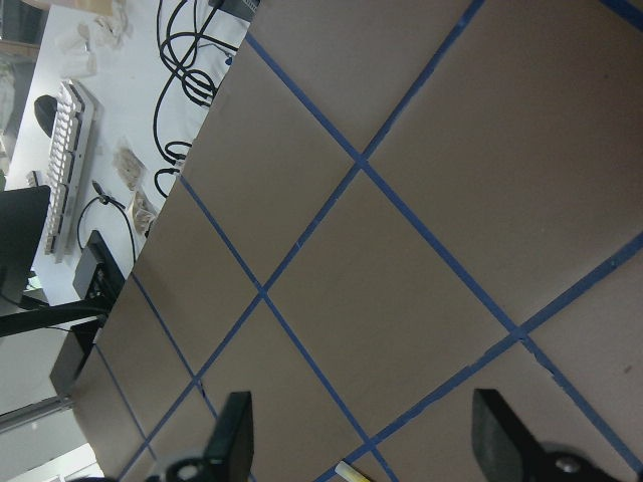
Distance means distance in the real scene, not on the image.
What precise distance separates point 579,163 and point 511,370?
0.655 ft

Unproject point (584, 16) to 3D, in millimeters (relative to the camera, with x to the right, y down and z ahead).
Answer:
(205, -179, 366)

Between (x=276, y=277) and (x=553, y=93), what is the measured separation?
38.5cm

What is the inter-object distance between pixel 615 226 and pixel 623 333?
9.0 cm

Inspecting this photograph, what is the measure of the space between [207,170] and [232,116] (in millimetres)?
93

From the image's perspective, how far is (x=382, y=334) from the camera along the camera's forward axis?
0.531 meters

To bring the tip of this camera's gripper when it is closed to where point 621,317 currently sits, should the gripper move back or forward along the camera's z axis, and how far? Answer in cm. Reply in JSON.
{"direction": "forward", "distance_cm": 22.2}

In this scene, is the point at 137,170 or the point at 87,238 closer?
the point at 137,170

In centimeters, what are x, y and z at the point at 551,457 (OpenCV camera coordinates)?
(5.4, 5.1, 11.0)

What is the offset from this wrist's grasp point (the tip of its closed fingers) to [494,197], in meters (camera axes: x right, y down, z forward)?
(0.145, -0.100, 0.271)

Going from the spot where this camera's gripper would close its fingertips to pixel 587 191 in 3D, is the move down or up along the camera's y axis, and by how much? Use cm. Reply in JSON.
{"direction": "up", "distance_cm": 10.0}

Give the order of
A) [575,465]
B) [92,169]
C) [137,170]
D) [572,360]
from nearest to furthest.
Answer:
[575,465] → [572,360] → [137,170] → [92,169]

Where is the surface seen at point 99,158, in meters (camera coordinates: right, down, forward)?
(-0.484, -0.183, 1.006)

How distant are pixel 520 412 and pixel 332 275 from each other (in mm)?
247

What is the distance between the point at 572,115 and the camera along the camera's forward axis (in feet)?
1.254

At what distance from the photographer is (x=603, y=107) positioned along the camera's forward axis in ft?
1.207

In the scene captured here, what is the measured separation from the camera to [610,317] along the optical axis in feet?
1.271

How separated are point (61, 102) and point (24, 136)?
30.4cm

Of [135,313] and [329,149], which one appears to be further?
[135,313]

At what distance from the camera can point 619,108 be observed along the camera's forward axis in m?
0.361

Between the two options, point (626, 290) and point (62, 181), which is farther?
point (62, 181)

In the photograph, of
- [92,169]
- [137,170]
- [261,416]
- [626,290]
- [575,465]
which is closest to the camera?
[575,465]

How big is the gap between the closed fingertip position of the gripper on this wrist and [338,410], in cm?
45.7

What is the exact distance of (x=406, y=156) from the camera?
48.0 cm

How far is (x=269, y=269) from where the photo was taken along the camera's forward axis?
24.70 inches

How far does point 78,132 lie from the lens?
3.289 ft

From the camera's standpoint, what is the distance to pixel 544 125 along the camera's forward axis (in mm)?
396
